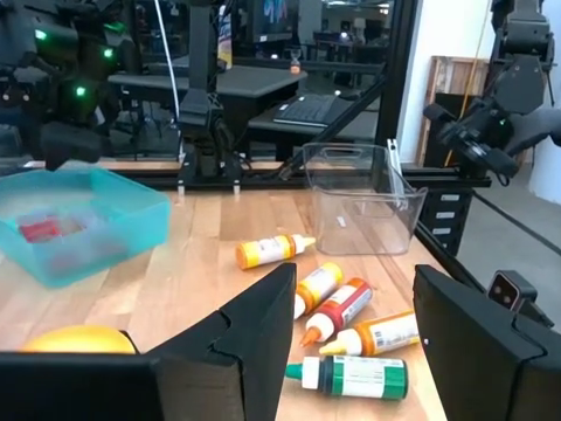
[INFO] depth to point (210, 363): 0.051 metres.
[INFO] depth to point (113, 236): 0.527 metres.
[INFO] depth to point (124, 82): 1.123 metres.
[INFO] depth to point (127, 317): 0.444 metres.
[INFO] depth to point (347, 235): 0.559 metres.
